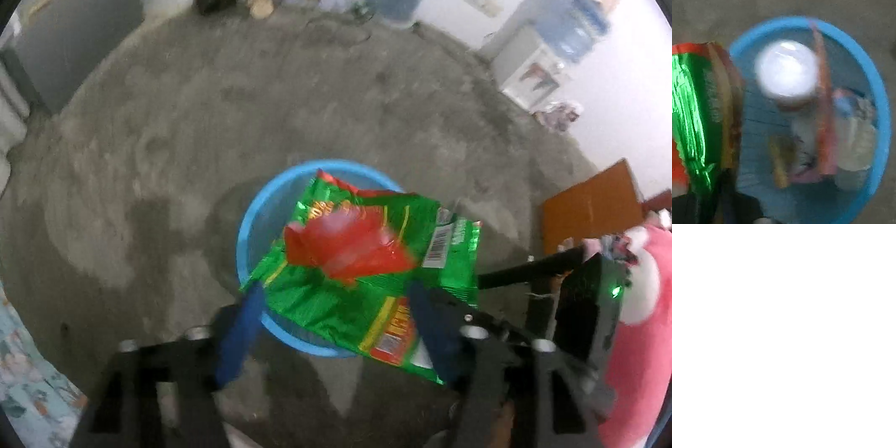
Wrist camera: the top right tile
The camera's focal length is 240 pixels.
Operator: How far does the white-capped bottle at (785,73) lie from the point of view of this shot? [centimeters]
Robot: 22.3
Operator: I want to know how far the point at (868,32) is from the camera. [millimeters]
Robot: 423
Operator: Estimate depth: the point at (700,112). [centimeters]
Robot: 9.7
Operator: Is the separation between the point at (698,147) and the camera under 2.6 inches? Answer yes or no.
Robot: No.
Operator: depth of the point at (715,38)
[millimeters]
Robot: 675
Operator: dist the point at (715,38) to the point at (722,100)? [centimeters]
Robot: 62.5
